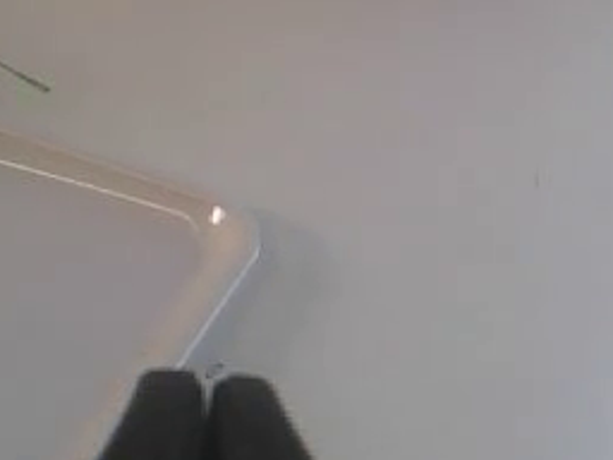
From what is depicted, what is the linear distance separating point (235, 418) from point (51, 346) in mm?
262

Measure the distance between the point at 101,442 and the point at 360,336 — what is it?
3.50 inches

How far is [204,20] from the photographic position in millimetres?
524

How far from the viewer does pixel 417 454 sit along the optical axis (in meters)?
0.338

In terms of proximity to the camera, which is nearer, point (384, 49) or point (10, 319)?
point (10, 319)

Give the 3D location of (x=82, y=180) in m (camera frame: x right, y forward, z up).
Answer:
(-0.081, 0.422, 0.018)

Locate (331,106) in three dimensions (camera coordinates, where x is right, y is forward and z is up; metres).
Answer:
(0.010, 0.475, 0.050)

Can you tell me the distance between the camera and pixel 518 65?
512mm

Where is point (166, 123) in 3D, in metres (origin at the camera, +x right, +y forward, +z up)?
(-0.055, 0.456, 0.041)

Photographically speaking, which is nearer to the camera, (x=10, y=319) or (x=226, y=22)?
(x=10, y=319)

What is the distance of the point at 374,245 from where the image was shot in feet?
1.338

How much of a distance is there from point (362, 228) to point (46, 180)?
0.377 ft

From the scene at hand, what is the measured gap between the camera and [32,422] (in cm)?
33.2

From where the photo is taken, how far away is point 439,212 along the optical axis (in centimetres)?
42.5

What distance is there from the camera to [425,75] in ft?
1.643

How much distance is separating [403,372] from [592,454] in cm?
5.6

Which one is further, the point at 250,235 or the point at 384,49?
the point at 384,49

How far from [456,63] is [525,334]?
0.166 meters

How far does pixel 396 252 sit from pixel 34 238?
0.402 ft

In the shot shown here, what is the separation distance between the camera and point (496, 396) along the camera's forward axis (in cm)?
35.8

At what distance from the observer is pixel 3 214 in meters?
0.403
